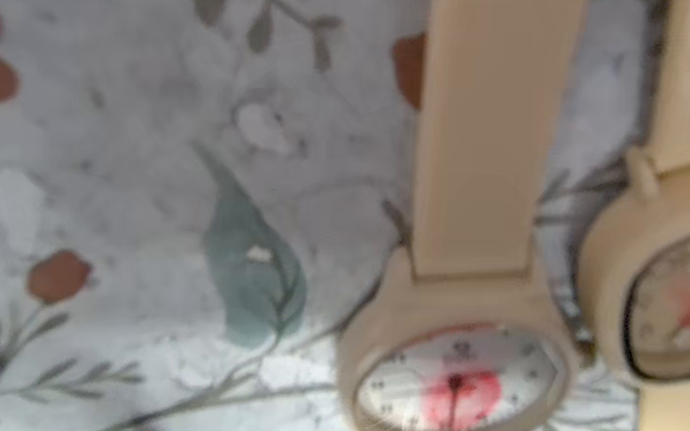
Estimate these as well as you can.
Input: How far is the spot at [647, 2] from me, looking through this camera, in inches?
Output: 2 inches
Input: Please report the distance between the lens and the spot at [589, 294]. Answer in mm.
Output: 79 millimeters
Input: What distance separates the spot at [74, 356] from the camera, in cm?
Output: 9 centimeters
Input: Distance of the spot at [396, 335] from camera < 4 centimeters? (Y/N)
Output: N
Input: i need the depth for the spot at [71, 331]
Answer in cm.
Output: 8 centimeters
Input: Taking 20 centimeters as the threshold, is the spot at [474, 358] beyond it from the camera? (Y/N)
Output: N
